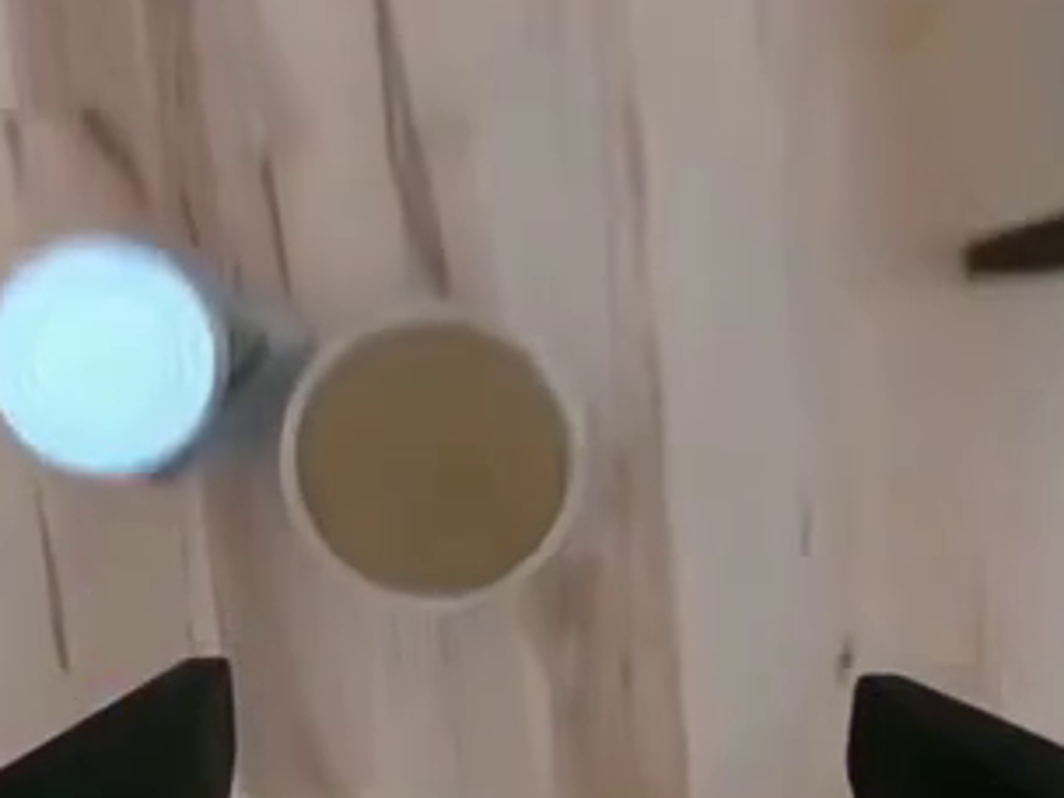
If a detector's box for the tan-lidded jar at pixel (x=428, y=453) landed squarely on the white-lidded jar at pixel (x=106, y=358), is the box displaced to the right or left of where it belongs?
Left
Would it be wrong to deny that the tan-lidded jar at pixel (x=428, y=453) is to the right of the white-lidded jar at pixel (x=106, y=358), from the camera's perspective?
Yes
